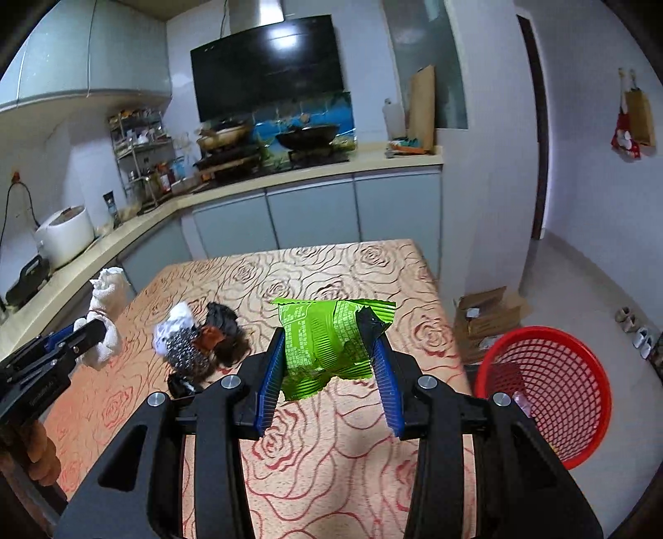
the white wad at column 176, row 321 distance to camera: 13 inches
viewer distance to the crumpled green snack wrapper at column 327, row 340: 4 inches
measured depth of the cardboard box at column 485, row 315: 35 inches
additional distance pixel column 402, row 317 beyond pixel column 190, row 365: 3 inches
which farther pixel column 199, row 299 vs pixel column 533, row 384: pixel column 199, row 299
pixel column 499, row 285 depth (from camera): 37 inches
